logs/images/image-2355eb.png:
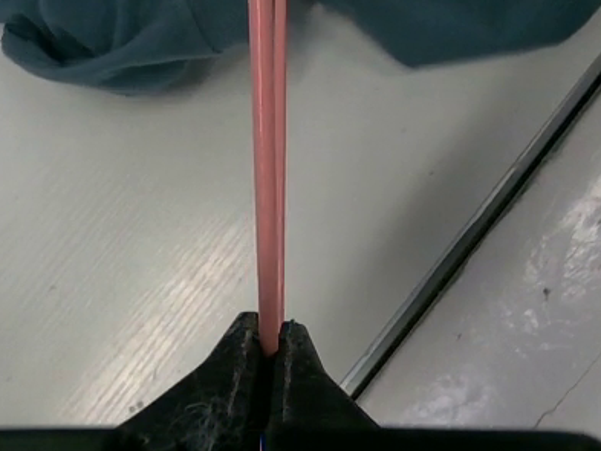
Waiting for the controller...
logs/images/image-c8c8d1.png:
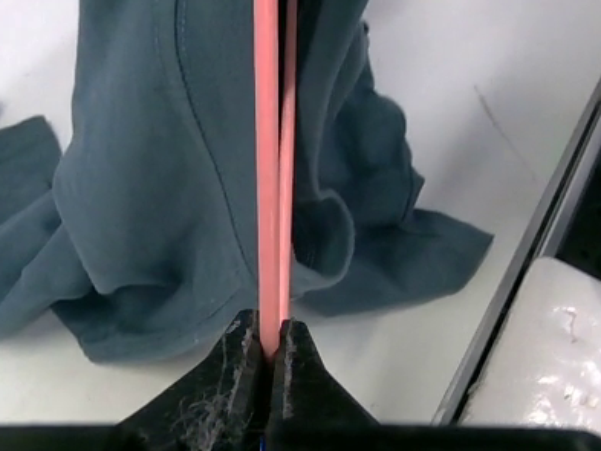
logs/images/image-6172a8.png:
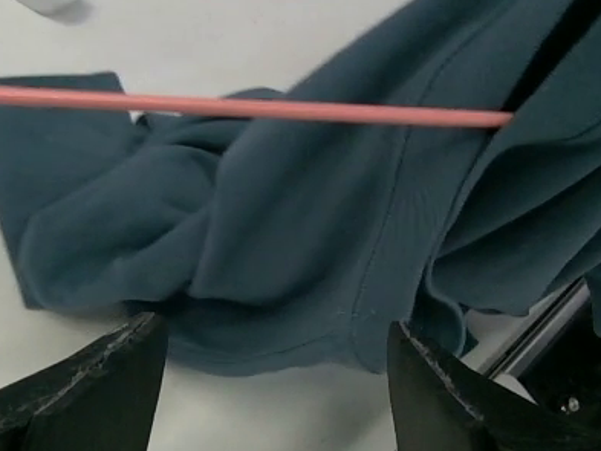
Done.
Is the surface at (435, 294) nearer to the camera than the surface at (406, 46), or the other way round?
the surface at (406, 46)
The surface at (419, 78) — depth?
18.5 cm
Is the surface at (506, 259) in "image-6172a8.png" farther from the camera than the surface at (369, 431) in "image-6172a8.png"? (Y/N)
N
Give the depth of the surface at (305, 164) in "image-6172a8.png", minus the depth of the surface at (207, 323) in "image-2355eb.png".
-12.1 cm
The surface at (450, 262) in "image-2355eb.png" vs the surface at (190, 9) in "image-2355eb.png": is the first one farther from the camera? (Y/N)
Y
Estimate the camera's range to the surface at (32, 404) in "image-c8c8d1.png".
32.3 cm
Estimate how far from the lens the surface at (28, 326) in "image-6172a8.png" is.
31.3 cm
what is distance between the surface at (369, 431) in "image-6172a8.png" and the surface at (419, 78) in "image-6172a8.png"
24.6 cm
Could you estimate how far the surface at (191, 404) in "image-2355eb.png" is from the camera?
8.9 cm
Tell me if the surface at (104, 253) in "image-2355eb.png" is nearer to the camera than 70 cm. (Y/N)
Y
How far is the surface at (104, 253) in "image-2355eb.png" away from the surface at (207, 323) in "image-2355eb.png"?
7.1 cm
